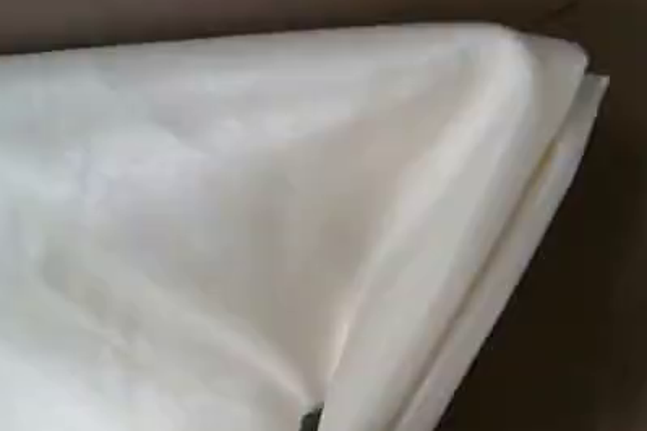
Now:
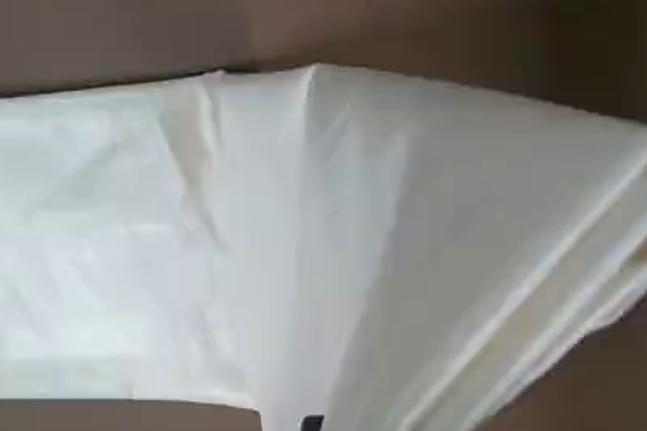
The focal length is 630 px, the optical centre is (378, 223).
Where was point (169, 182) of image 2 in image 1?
out of view
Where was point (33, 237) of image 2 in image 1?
out of view
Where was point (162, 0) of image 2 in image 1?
out of view
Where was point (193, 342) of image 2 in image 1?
out of view
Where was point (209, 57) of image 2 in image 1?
out of view
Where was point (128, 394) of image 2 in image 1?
out of view
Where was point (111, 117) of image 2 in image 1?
out of view
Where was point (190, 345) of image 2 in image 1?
out of view
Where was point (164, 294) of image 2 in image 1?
out of view
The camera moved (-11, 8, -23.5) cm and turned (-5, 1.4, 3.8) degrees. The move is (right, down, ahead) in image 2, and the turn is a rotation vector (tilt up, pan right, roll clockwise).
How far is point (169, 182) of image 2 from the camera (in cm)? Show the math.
Match in image 1: out of view, so can't triangulate
Estimated depth ≈ 42.9 cm
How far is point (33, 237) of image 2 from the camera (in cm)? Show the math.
Match in image 1: out of view, so can't triangulate
Estimated depth ≈ 45.7 cm
